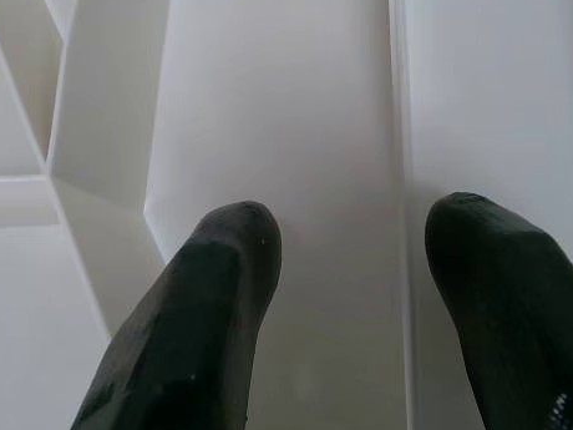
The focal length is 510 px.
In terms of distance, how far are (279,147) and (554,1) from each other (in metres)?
0.082

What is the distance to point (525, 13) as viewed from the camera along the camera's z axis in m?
0.125

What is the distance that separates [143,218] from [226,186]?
0.023 metres

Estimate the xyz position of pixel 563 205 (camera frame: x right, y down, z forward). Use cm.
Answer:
(6.1, -0.2, 10.9)

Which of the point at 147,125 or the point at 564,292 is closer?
the point at 564,292

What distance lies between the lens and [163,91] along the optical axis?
0.503 feet

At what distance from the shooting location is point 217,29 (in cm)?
15.8

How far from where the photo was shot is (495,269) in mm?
68

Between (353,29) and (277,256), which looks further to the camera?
(353,29)

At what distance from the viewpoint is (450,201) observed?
88mm

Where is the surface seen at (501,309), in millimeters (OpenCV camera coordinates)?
(28, 12, 65)

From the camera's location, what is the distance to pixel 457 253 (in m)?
0.082

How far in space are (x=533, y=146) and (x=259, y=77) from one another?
3.05 inches

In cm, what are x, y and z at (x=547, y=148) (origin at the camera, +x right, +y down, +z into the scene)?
(6.1, -1.5, 11.5)

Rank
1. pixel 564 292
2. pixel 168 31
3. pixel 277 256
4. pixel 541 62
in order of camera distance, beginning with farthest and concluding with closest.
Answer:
pixel 168 31 → pixel 541 62 → pixel 277 256 → pixel 564 292

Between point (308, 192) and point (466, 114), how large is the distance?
43mm

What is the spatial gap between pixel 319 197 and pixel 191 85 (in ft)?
0.188

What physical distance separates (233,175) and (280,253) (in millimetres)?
51

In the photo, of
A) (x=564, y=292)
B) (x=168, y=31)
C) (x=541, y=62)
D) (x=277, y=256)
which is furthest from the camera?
(x=168, y=31)

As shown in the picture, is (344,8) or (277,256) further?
(344,8)

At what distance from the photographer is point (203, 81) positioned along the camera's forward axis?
152mm

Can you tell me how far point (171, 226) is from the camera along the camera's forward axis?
0.447ft

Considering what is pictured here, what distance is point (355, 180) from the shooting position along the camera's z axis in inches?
4.84
